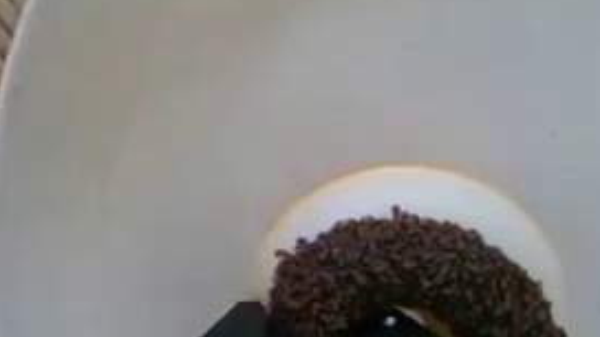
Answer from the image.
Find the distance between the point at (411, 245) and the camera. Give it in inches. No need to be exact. About 4 inches
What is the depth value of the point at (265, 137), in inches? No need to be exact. About 5 inches
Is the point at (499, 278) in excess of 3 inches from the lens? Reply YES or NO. YES
